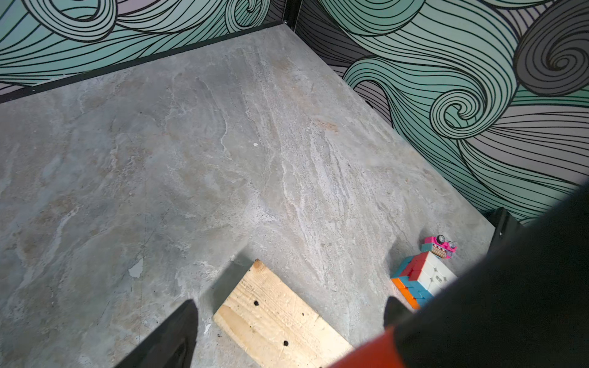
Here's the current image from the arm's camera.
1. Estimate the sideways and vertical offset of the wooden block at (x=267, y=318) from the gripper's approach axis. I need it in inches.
1.1 in to the left; 5.8 in down
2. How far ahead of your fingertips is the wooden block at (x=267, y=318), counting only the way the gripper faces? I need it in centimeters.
8.8 cm
